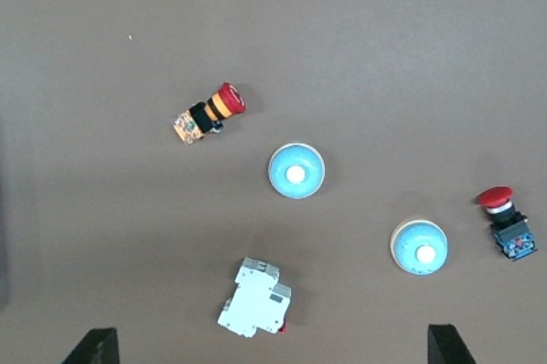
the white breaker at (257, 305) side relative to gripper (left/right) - left
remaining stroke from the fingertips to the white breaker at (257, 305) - 405 mm
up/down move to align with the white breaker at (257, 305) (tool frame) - 167 mm down
